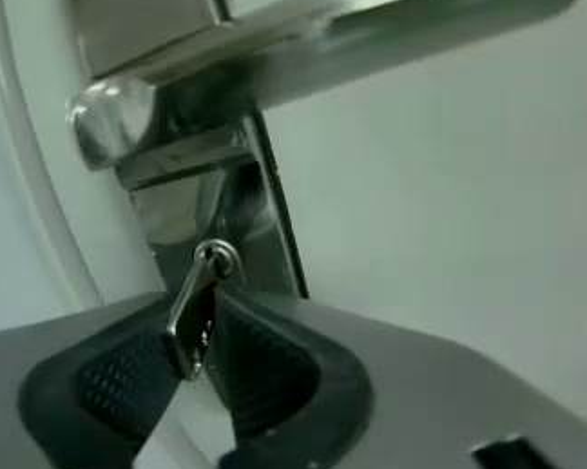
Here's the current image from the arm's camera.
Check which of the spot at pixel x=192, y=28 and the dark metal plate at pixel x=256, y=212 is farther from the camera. It's the dark metal plate at pixel x=256, y=212.
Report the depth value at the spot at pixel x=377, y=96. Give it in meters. Approximately 0.11 m.
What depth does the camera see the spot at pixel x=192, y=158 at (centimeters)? It's about 11 cm away.
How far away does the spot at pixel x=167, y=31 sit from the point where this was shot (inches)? It's about 3 in away.
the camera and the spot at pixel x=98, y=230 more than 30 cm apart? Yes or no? no
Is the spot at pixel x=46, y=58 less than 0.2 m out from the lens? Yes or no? yes
